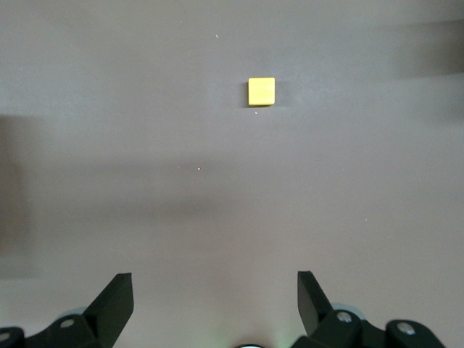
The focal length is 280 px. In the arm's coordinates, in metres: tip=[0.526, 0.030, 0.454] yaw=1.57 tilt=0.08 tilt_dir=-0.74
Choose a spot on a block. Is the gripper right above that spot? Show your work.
Block: pixel (262, 91)
Where the gripper would land: (238, 165)
Error right in the image: about 0.048 m
Error up in the image: about 0.150 m
Image right, in the arm's axes = (cos(yaw), sin(yaw)) = (cos(1.57), sin(1.57)) = (0.001, 1.000)
Image up, in the arm's axes = (-sin(yaw), cos(yaw)) = (-1.000, 0.001)
Move = error right * image right + error up * image up = 0.048 * (0.001, 1.000) + 0.150 * (-1.000, 0.001) = (-0.150, 0.048) m
New position = tip + move = (0.526, 0.030) + (-0.150, 0.048) = (0.376, 0.078) m
Distance to move = sqrt((-0.150)^2 + 0.048^2) = 0.157 m
Lined up (within 0.02 m)? 0.157 >= 0.02, so no
